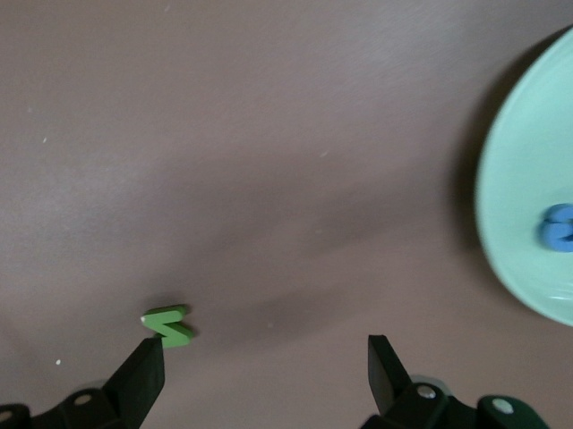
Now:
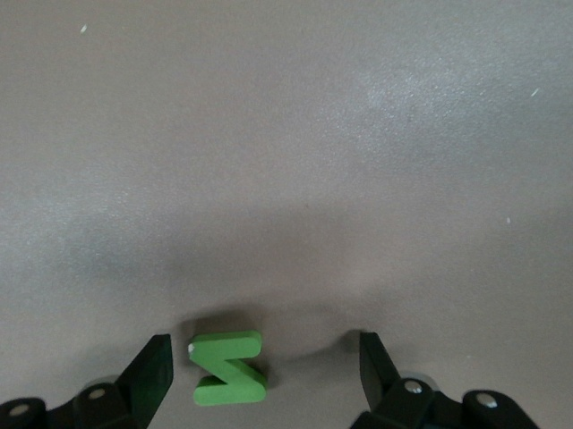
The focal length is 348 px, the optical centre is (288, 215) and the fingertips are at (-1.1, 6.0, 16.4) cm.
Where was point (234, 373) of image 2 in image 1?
[169, 330]
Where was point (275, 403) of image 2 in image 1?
[199, 346]
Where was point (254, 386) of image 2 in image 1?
[181, 337]
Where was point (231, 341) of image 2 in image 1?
[165, 313]
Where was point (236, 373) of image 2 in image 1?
[170, 330]
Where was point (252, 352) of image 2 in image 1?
[177, 319]
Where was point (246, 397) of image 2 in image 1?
[177, 343]
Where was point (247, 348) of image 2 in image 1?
[174, 317]
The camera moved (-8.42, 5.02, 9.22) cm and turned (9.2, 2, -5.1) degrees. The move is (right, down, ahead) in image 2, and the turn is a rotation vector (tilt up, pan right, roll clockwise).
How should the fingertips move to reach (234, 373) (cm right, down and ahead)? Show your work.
Same point in image 1: (169, 330)
Lens distortion: small
Without the rotation = (169, 330) rotated by (-9.2, -2, 5.1) degrees = (133, 385)
Disparity in x = 133 - 234 = -101 px
Pixels from centre = 133 - 288 = -155 px
Depth = (focal length * move right - pixels from centre * move ahead) / disparity = (348 * (-8.42) - (-155) * 9.22) / (-101) = (-2930.16 - (-1429.1)) / (-101) = -1501.06 / (-101) = 14.9 cm
Right of the camera = (x - centre x) * depth / focal length = (234 - 288) * 14.9 / 348 = -2.3 cm
Down from the camera = (y - centre y) * depth / focal length = (373 - 215) * 14.9 / 348 = 6.8 cm
From the fingertips = (right, down, depth) - fingertips = (-2.3, 6.8, 14.9) - (-1.1, 6.0, 16.4) = (-1.2, 0.8, -1.5) cm
Between the fingers? yes
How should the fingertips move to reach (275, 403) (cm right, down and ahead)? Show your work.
Same point in image 1: (199, 346)
Lens distortion: small
Without the rotation = (199, 346) rotated by (-9.2, -2, 5.1) degrees = (164, 406)
Disparity in x = 164 - 275 = -111 px
Pixels from centre = 164 - 288 = -124 px
Depth = (focal length * move right - pixels from centre * move ahead) / disparity = (348 * (-8.42) - (-124) * 9.22) / (-111) = (-2930.16 - (-1143.28)) / (-111) = -1786.88 / (-111) = 16.1 cm
Right of the camera = (x - centre x) * depth / focal length = (275 - 288) * 16.1 / 348 = -0.6 cm
Down from the camera = (y - centre y) * depth / focal length = (403 - 215) * 16.1 / 348 = 8.7 cm
From the fingertips = (right, down, depth) - fingertips = (-0.6, 8.7, 16.1) - (-1.1, 6.0, 16.4) = (0.5, 2.7, -0.3) cm
Between the fingers? no
